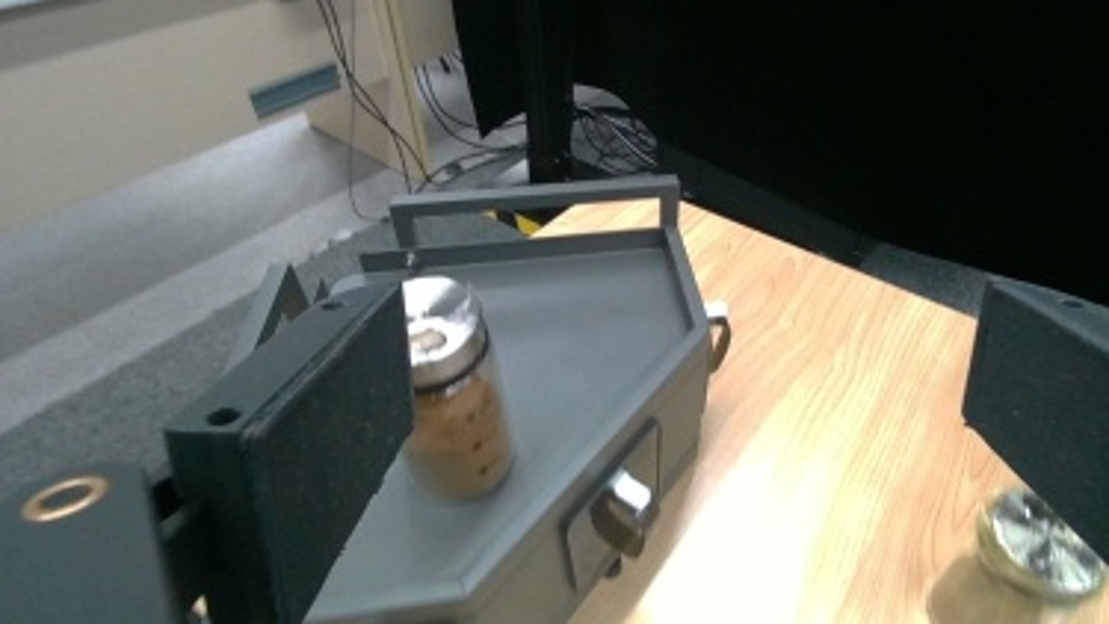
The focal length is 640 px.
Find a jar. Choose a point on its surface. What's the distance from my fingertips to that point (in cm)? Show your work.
Where the fingertips would meet: at (673, 312), depth ≈ 11.4 cm
Jar: at (453, 403), depth ≈ 33.5 cm
Ahead = object depth - fingertip depth = 33.5 - 11.4 = 22.1 cm
Right of the fingertips ≈ -9.6 cm
Down from the fingertips ≈ 6.2 cm
Distance = sqrt(ahead^2 + right^2 + down^2) = sqrt(22.1^2 + (-9.6)^2 + 6.2^2) = 24.9 cm
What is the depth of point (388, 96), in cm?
174.0
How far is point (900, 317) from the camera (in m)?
0.67
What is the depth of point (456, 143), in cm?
232.8
